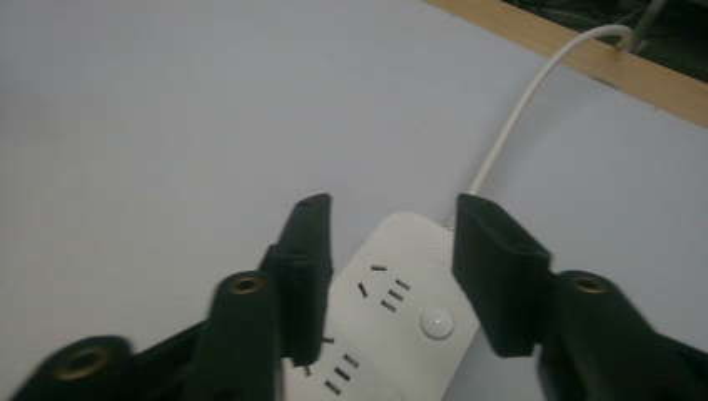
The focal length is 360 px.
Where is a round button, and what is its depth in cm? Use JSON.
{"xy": [436, 318], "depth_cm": 16.2}
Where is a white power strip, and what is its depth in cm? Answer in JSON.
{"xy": [401, 324], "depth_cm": 16.1}
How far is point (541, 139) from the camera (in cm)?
27.0
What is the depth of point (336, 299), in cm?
16.8
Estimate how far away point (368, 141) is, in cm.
26.9
